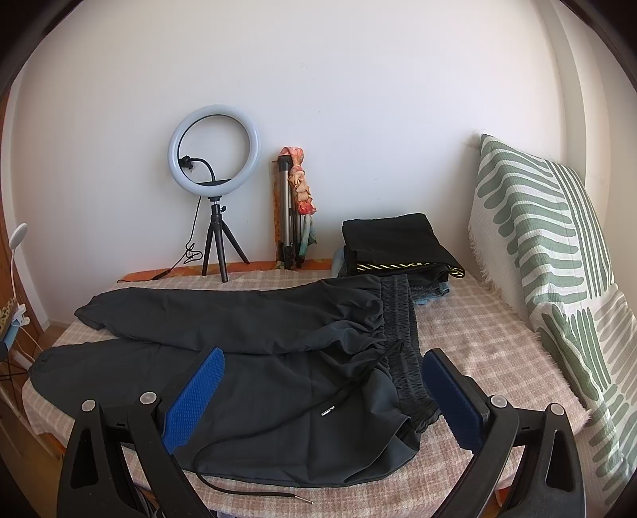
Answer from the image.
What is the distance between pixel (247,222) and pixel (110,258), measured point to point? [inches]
24.4 inches
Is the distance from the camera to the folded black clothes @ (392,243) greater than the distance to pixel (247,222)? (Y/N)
N
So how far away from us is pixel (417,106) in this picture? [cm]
52.3 centimetres
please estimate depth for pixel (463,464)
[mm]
191 millimetres
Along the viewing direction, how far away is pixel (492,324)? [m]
0.417 metres
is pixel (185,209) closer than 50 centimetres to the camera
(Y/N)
N
